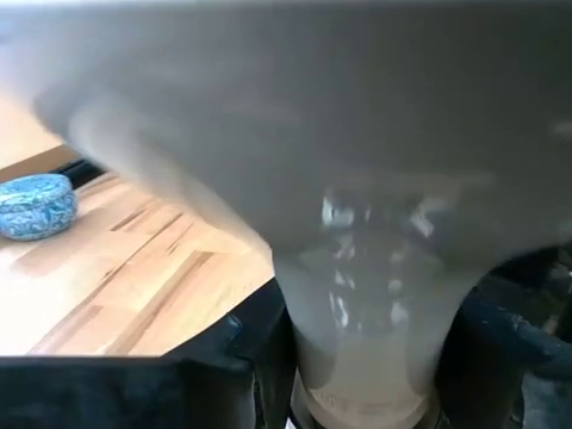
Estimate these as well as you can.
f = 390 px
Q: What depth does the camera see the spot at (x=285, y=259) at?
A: 66 mm from the camera.
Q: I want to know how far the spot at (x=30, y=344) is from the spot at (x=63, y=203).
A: Around 137 mm.
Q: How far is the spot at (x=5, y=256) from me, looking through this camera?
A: Close to 298 mm.
